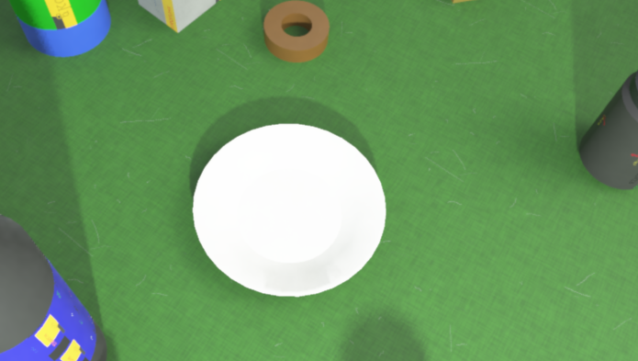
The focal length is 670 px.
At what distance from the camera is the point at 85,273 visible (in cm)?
56.3

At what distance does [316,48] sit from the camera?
67.7cm

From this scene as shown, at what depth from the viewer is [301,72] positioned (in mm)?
681

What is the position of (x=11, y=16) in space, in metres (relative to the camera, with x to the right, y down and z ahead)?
(-0.323, -0.172, 0.693)

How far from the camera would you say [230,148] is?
607 millimetres

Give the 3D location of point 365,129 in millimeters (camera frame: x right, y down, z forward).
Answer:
(45, -49, 651)

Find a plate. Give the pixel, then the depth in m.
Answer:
(289, 209), 0.600 m

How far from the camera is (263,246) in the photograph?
0.581m

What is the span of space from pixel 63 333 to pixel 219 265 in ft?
0.498

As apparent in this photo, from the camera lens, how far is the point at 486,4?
0.742m

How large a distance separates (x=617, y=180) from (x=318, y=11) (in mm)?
334

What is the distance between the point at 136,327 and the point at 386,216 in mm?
237

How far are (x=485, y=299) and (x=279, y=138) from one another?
0.760 feet

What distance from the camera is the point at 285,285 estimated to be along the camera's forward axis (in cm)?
55.1

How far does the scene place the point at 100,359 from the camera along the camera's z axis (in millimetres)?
512
